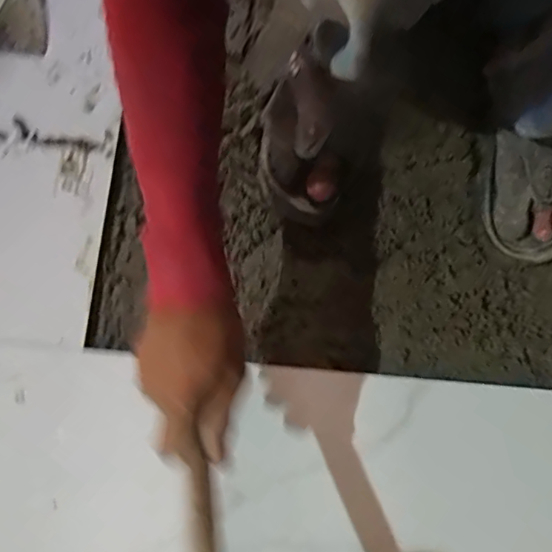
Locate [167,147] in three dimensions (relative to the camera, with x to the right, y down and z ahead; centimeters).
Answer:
(-7.6, -9.1, 36.2)

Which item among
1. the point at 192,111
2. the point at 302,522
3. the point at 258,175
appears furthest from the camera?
the point at 258,175

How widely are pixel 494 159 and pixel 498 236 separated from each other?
8.0cm

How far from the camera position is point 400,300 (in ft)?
1.732

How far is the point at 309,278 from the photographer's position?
53.2 cm

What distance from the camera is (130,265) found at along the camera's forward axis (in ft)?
1.757

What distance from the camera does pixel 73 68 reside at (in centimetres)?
58.5

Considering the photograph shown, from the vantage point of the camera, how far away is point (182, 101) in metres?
0.353

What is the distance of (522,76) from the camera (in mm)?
438

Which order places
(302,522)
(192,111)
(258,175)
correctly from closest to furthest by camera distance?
1. (192,111)
2. (302,522)
3. (258,175)

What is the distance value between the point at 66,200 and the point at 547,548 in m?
0.583

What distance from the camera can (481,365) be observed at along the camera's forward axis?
0.509m

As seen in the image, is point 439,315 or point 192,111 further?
point 439,315

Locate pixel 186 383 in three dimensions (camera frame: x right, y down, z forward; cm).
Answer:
(-6.3, 7.6, 36.0)

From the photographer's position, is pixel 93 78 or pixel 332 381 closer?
pixel 332 381

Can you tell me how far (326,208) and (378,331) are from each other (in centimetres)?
13.7

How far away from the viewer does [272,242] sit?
1.794ft

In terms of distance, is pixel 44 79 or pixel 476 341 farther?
pixel 44 79

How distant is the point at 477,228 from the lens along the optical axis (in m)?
0.543

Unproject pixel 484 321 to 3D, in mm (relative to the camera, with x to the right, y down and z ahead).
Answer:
(210, 46, 523)

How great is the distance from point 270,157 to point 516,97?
233 millimetres

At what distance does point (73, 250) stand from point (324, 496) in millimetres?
350

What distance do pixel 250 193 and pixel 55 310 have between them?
0.236m
